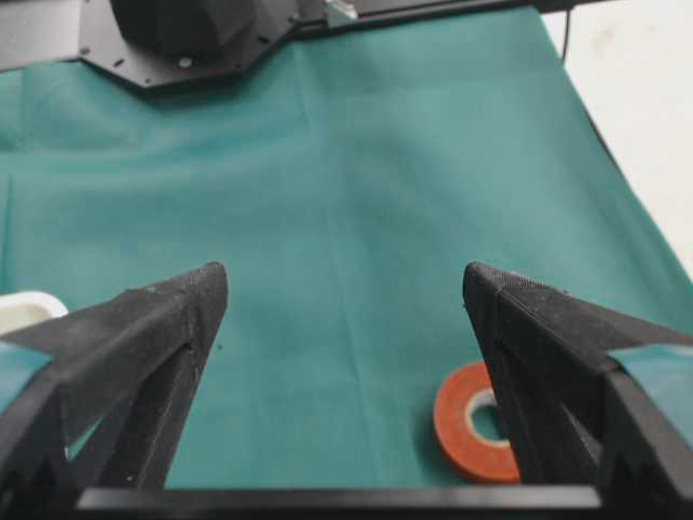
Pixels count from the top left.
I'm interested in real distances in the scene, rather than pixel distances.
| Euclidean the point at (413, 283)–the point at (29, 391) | 40.7 cm |
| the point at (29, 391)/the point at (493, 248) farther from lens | The point at (493, 248) |
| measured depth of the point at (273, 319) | 47.6 cm |
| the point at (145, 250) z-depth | 51.4 cm |
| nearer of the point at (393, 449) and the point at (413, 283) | The point at (393, 449) |
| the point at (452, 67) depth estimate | 62.0 cm |
